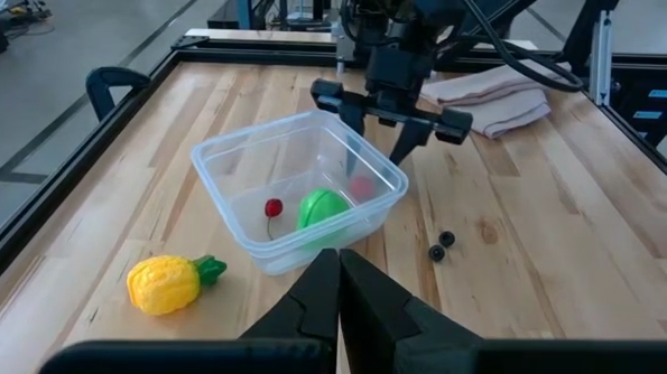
The yellow fruit at (167, 279) lies roughly 0.223 m from the fingertips.
The tiny red cherry at (275, 205) lies roughly 0.283 m from the fingertips.
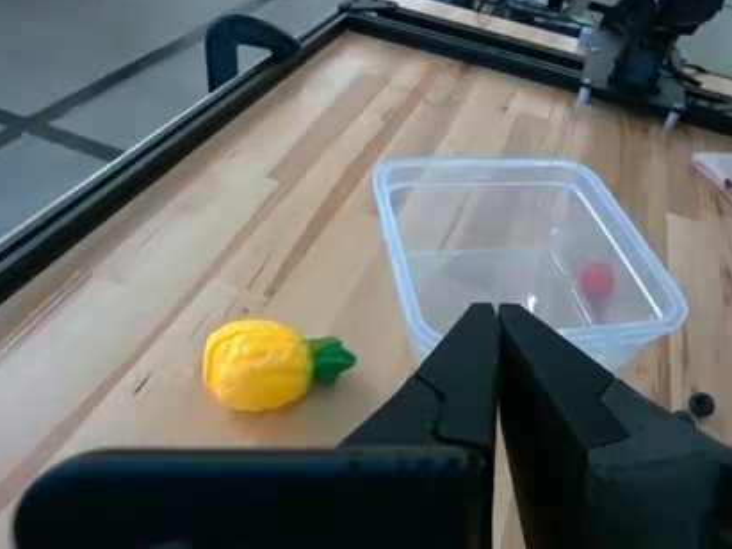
The yellow fruit at (264, 362) lies roughly 0.220 m from the fingertips.
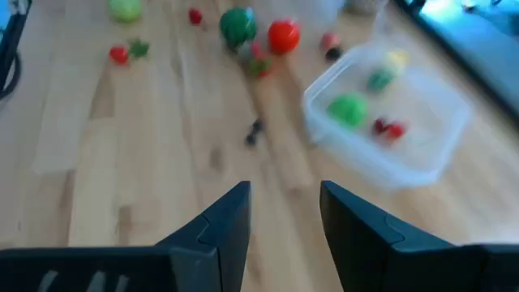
The small red round fruit at (284, 31) lies roughly 0.377 m from the fingertips.
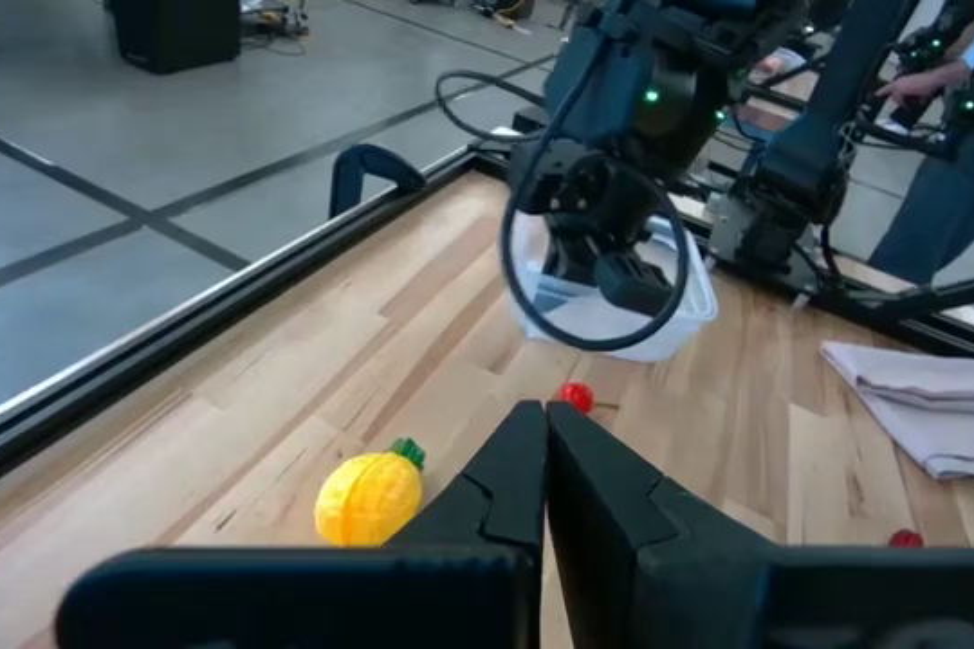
The yellow fruit at (374, 489) lies roughly 0.206 m from the fingertips.
